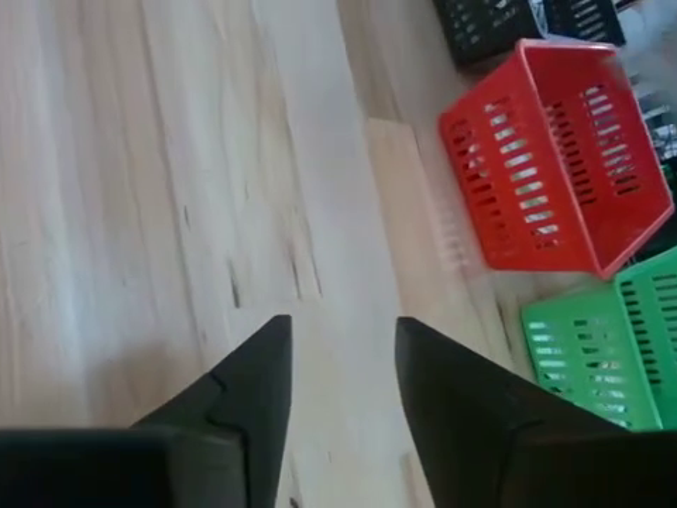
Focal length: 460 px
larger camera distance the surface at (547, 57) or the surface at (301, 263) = surface at (547, 57)
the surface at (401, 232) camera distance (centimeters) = 21.7
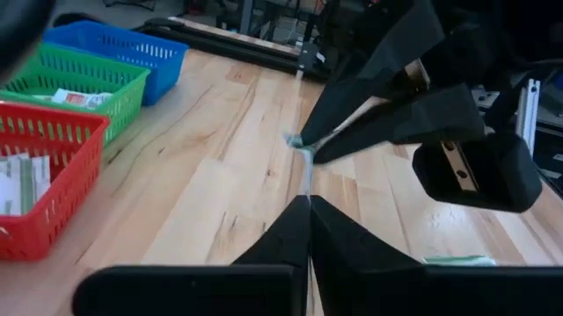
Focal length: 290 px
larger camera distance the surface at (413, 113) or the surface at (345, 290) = surface at (413, 113)
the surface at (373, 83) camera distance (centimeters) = 12.7
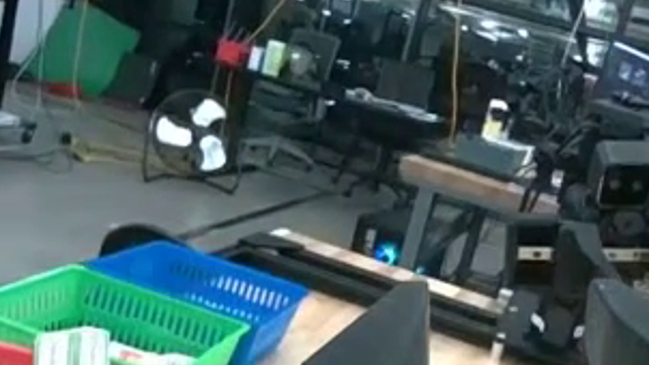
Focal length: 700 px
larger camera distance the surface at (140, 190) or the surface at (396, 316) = surface at (140, 190)
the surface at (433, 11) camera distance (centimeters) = 419.0
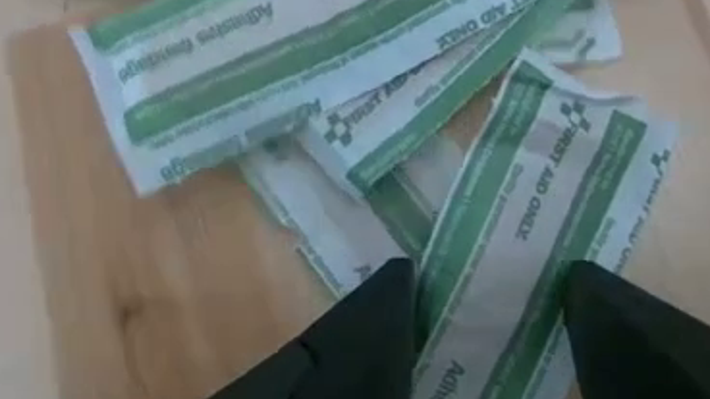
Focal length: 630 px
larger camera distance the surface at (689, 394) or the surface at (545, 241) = surface at (545, 241)
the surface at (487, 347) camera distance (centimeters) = 9.6
